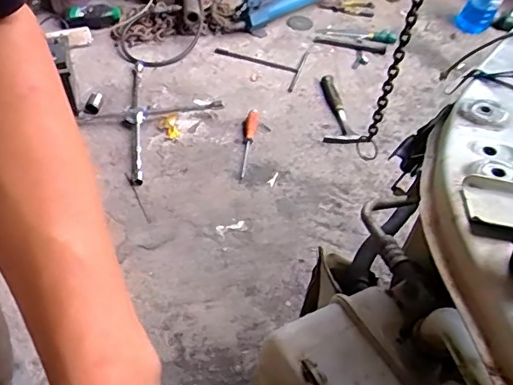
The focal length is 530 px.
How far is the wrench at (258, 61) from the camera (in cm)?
181.4
